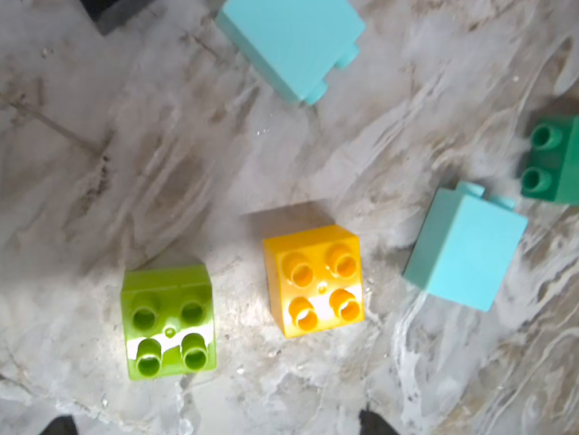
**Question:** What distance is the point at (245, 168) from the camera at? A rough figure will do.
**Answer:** about 15 cm

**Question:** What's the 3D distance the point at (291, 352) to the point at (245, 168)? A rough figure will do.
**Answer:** about 8 cm

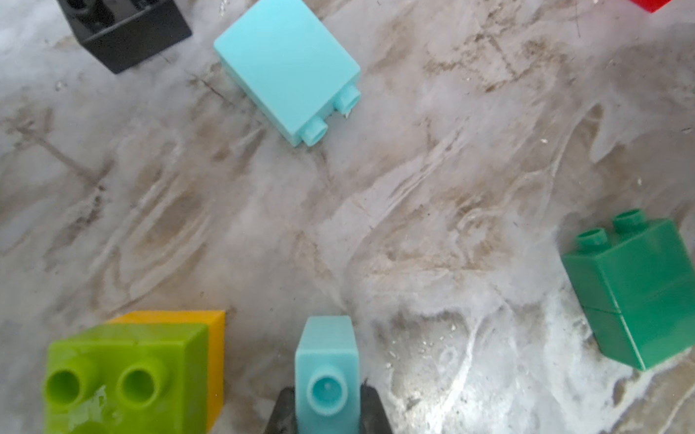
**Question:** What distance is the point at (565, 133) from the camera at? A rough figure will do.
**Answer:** about 13 cm

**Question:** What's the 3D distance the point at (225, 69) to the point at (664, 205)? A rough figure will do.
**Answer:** about 17 cm

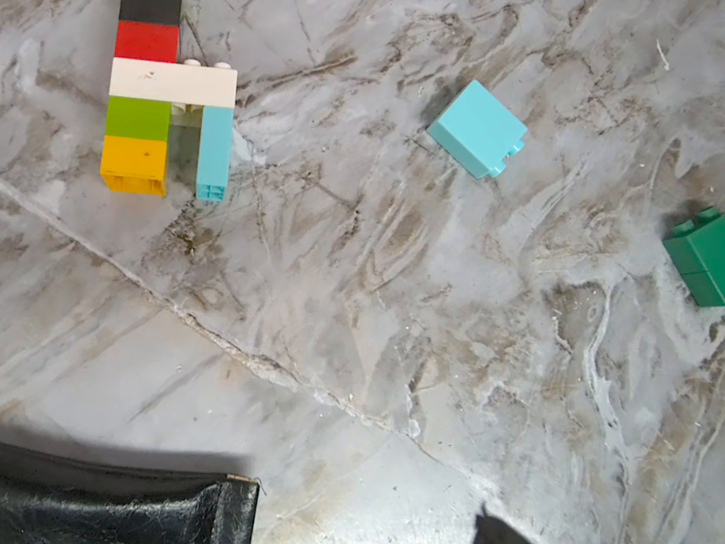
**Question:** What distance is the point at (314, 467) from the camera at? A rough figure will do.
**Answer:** about 29 cm

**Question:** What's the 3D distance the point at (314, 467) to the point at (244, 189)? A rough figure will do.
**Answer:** about 14 cm

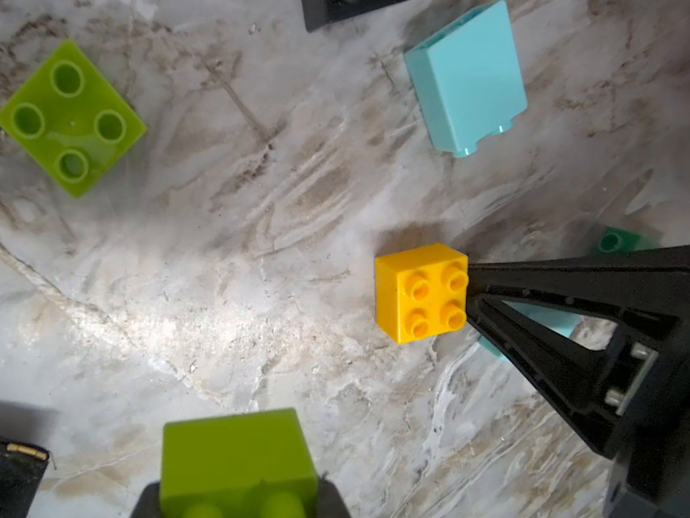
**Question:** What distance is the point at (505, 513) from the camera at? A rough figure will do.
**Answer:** about 29 cm

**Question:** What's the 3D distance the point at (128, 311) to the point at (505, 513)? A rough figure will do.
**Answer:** about 26 cm

